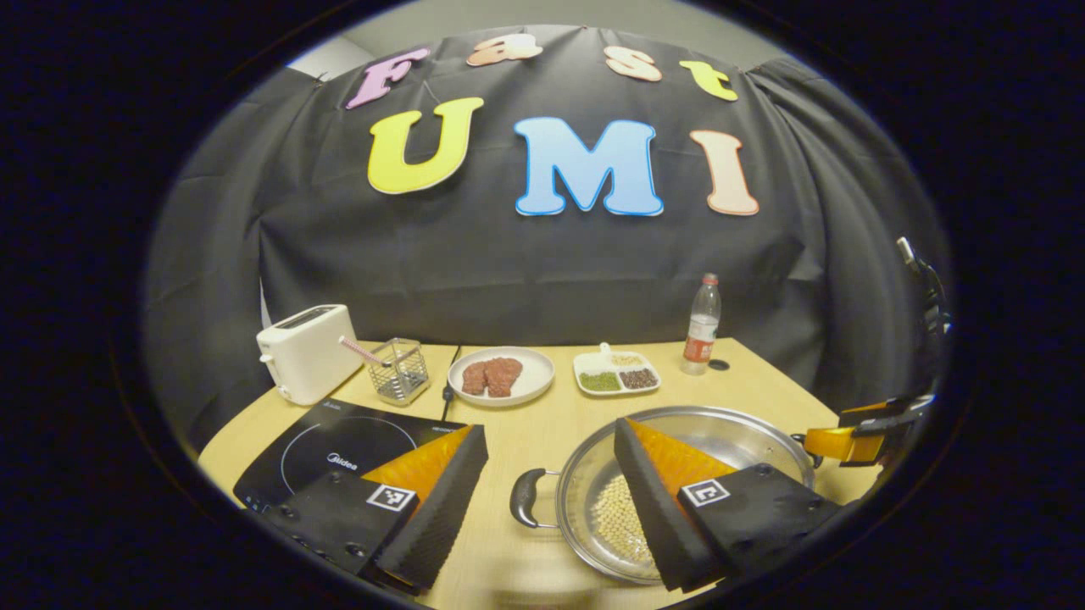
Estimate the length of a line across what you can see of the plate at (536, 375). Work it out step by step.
Real size ~ 22.0 cm
Edges: (447, 376), (553, 376)
Size in pixels = 553 - 447 = 106 px
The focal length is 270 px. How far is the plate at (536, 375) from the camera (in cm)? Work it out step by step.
Depth = focal length * real size / size in pixels = 270 * 22.0 / 106 = 56.0 cm
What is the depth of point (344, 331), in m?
0.503
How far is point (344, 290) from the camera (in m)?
0.656
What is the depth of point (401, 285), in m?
0.659
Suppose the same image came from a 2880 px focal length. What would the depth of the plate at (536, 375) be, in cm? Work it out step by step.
Depth = focal length * real size / size in pixels = 2880 * 22.0 / 106 = 597.7 cm
